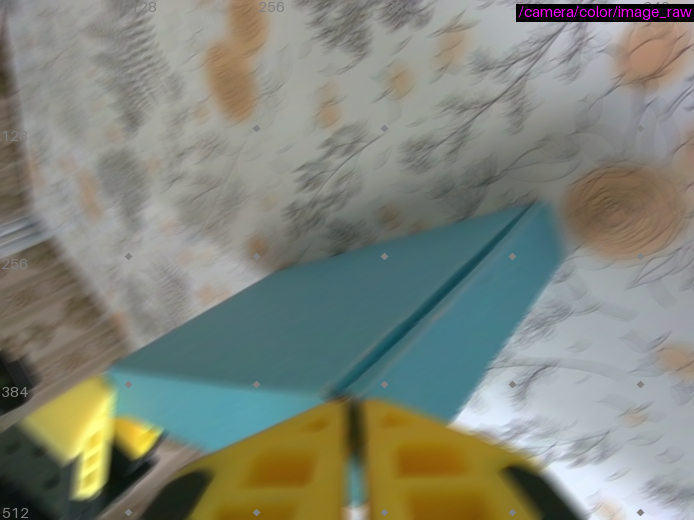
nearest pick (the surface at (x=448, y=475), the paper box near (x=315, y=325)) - the surface at (x=448, y=475)
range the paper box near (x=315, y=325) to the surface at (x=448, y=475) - 8.0 cm
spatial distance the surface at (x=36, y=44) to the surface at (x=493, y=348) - 49.2 cm
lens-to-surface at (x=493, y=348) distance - 13.5 cm
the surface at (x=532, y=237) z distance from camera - 16.0 cm
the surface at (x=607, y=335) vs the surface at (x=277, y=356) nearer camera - the surface at (x=277, y=356)
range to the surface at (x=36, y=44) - 39.9 cm
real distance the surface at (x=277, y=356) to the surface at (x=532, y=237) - 10.4 cm
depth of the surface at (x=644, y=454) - 20.0 cm
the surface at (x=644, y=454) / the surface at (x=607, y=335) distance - 6.8 cm
